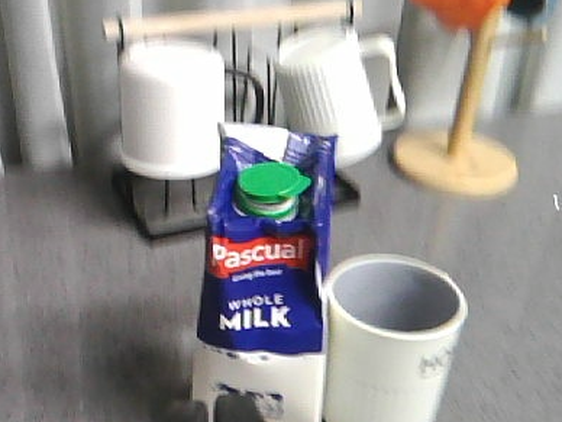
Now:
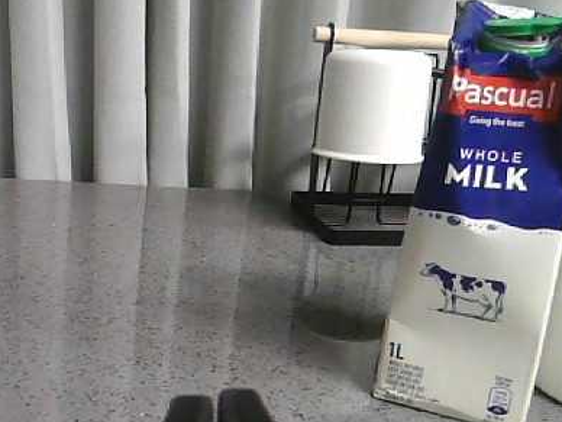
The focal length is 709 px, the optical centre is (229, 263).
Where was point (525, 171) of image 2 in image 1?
[287, 310]
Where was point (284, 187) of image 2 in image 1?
[103, 156]
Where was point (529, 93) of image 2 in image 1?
[282, 247]
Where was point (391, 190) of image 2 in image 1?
hidden
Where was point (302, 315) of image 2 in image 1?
[126, 366]
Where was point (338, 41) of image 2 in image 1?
[128, 38]
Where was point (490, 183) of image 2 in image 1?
[258, 323]
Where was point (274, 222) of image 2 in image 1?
[96, 219]
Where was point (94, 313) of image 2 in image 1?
out of view
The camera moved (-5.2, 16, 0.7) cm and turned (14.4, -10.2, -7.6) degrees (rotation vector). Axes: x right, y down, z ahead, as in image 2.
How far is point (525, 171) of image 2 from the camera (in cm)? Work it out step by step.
In image 1: (287, 310)
Lens distortion: small
With the camera's turn undone = (287, 310) rotated by (-14.4, 10.2, 7.6) degrees = (404, 517)
Shift in y = 517 - 171 = 346 px
Pixels from centre = 517 - 263 = 254 px
Depth = (focal length · move down - pixels from centre · move ahead) / shift = (709 · 16 - 254 · 0.7) / 346 = (11344 - 177.8) / 346 = 11166.2 / 346 = 32.3 cm
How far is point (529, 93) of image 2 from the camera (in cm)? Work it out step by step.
In image 1: (282, 247)
Lens distortion: small
With the camera's turn undone = (282, 247) rotated by (-14.4, 10.2, 7.6) degrees = (405, 447)
Shift in y = 447 - 93 = 354 px
Pixels from centre = 447 - 263 = 184 px
Depth = (focal length · move down - pixels from centre · move ahead) / shift = (709 · 16 - 184 · 0.7) / 354 = (11344 - 128.8) / 354 = 11215.2 / 354 = 31.7 cm
